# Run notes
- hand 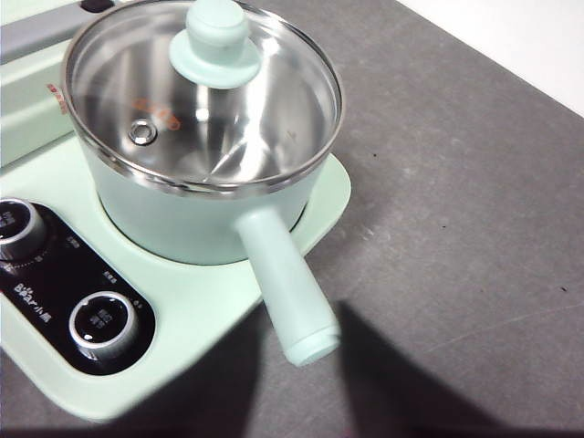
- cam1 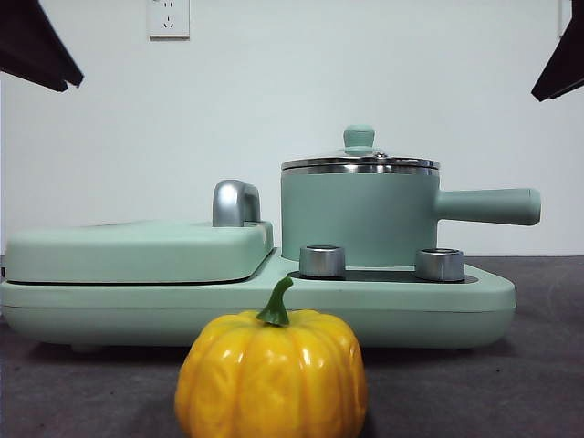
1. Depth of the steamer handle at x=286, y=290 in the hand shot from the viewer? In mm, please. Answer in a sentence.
Seen from the camera, the steamer handle at x=286, y=290 in the hand shot lies at a depth of 208 millimetres.
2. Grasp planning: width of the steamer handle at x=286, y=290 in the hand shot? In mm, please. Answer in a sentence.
The breadth of the steamer handle at x=286, y=290 in the hand shot is about 30 millimetres.
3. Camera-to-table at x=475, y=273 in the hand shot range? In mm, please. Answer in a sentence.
The depth at the table at x=475, y=273 in the hand shot is 388 millimetres.
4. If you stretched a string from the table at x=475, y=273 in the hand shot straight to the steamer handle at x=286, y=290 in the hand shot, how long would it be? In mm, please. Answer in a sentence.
The distance separating the table at x=475, y=273 in the hand shot and the steamer handle at x=286, y=290 in the hand shot is roughly 249 millimetres.
